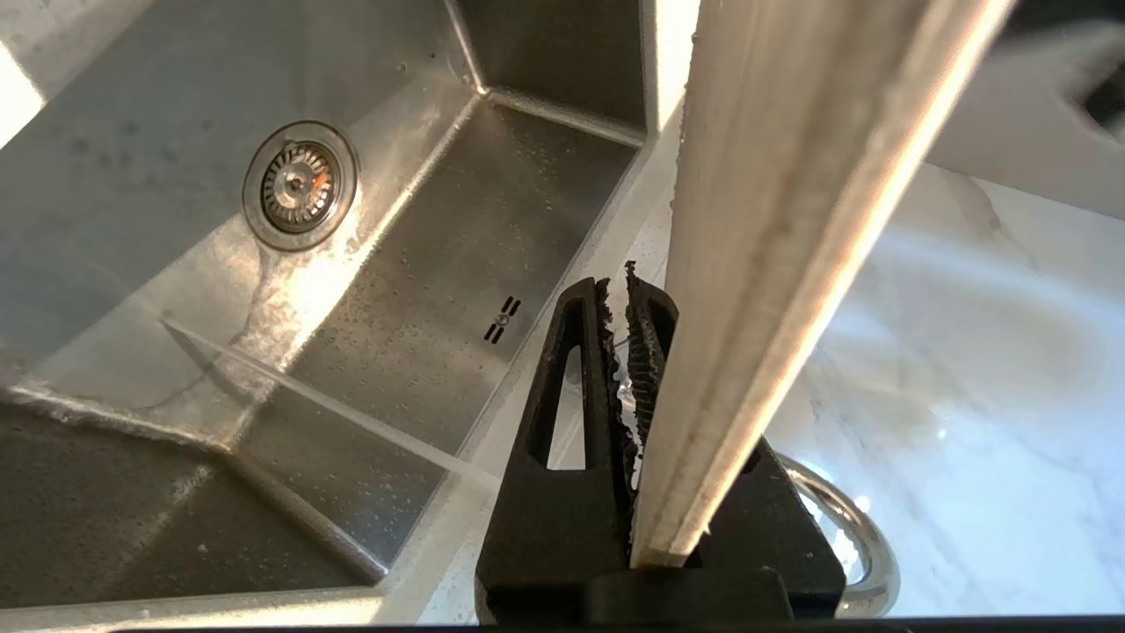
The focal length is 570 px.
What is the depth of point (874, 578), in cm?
37.7
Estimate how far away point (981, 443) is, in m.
0.532
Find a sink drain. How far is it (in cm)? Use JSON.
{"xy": [299, 187], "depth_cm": 48.7}
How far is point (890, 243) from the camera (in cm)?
63.2
